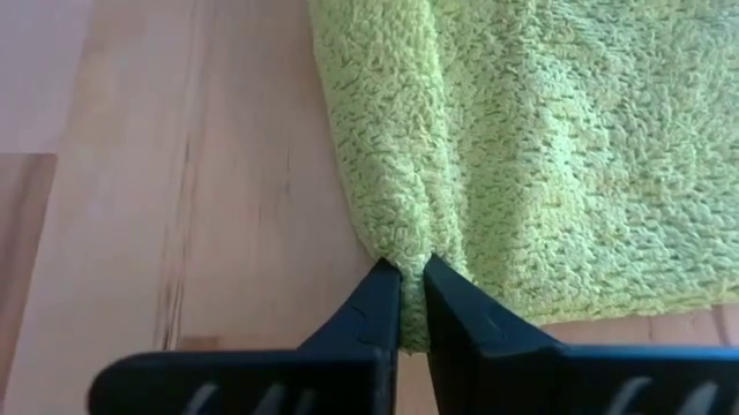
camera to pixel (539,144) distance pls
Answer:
around 117 mm
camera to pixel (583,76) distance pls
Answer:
around 126 mm
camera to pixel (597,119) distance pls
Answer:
around 123 mm
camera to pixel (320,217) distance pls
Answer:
around 110 mm
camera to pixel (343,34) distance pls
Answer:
around 114 mm
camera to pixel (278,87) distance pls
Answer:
around 118 mm
